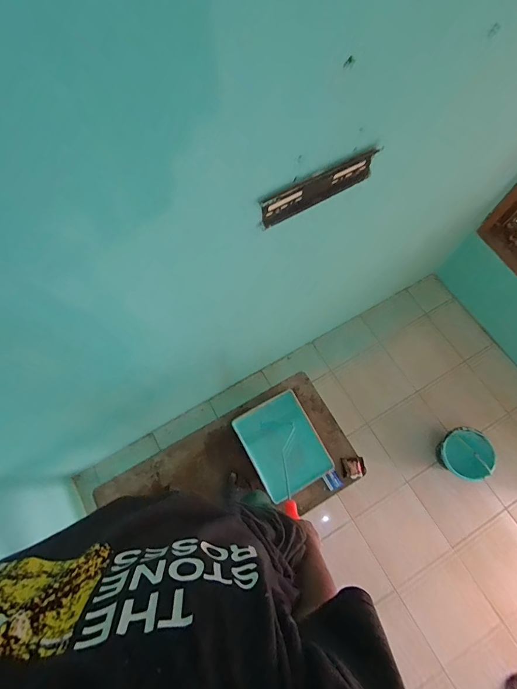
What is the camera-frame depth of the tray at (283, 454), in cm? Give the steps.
Opposite edges: (259, 405), (306, 487)
True size parallel to the image plane: about 37.3 cm
Size in pixels = sqrt((306 - 259)^2 + (487 - 405)^2) = 95 px
Focal length: about 350 px
Distance = focal length * true size / size in pixels = 350 * 37.3 / 95 = 137.4 cm
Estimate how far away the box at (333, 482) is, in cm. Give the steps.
Opposite edges: (326, 472), (338, 490)
True size parallel to the image plane: about 8.3 cm
Size in pixels = sqrt((338 - 326)^2 + (490 - 472)^2) = 22 px
Distance = focal length * true size / size in pixels = 350 * 8.3 / 22 = 132.0 cm
